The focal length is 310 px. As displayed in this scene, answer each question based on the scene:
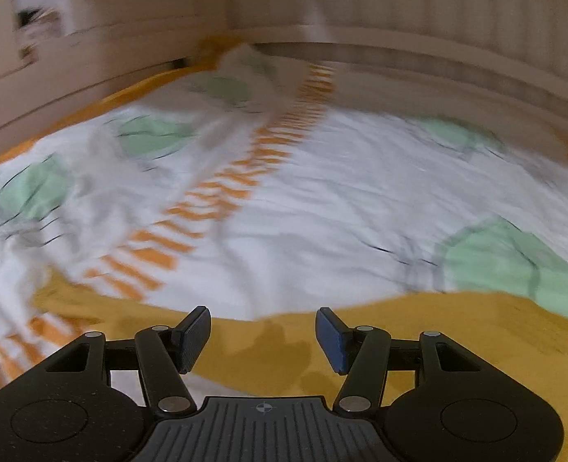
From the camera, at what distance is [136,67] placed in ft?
2.398

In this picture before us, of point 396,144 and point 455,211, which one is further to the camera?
point 396,144

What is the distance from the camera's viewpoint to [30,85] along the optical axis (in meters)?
0.460

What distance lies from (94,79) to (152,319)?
0.720m

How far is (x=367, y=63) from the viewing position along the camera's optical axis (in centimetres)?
94.6

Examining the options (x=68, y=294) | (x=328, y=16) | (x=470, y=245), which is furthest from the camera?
(x=328, y=16)

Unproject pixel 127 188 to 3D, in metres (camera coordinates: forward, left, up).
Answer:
(0.418, 0.234, 0.067)

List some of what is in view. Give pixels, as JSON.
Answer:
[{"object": "mustard-yellow knit garment", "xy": [452, 331]}]

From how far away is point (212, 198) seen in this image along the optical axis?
41.4 cm

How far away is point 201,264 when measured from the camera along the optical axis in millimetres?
298

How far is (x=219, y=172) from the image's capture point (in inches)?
19.03

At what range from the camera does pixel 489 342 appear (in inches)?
8.68

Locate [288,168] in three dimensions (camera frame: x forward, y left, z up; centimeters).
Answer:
(48.4, -0.7, 9.9)

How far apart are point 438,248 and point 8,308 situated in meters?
0.492

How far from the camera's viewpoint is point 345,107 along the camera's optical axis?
762 mm

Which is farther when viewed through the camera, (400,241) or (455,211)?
(455,211)

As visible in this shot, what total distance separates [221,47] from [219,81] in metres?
0.345

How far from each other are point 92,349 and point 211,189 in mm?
380
